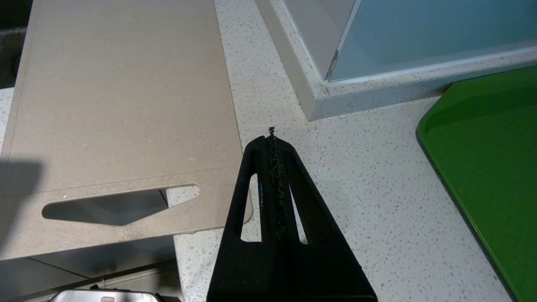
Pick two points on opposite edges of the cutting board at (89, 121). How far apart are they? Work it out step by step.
True size: about 25.0 cm
Edges: (7, 127), (233, 111)
Size in pixels = sqrt((233 - 7)^2 + (127 - 111)^2) = 227 px
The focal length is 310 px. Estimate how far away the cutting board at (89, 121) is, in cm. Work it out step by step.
Distance = focal length * true size / size in pixels = 310 * 25.0 / 227 = 34.1 cm
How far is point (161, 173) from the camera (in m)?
0.315
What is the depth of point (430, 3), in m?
0.266
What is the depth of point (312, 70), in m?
0.330
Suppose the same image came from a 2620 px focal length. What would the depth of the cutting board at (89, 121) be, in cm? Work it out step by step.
Distance = focal length * true size / size in pixels = 2620 * 25.0 / 227 = 288.5 cm
